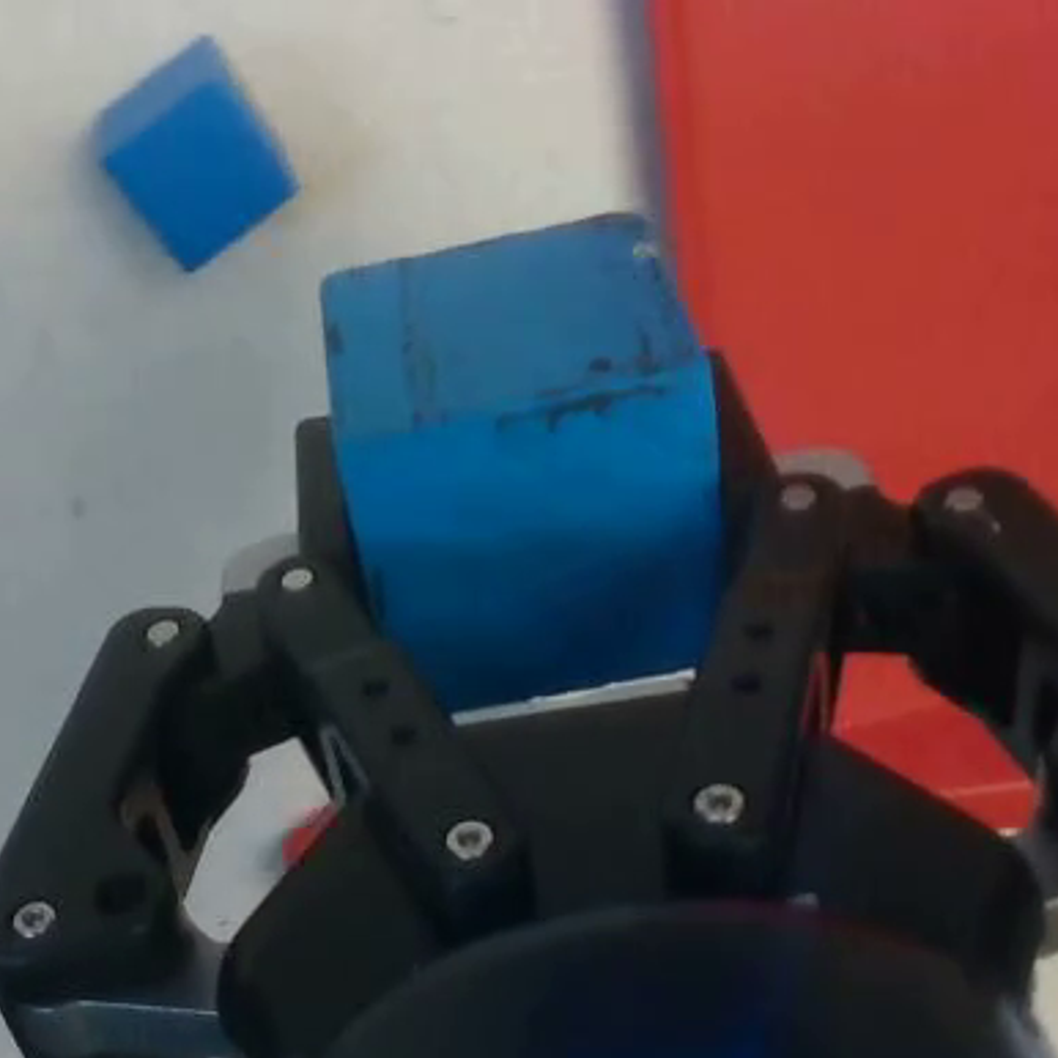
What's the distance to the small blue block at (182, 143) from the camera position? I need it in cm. It's 33.0 cm away.
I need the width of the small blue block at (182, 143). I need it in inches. It measures about 1.2 in.
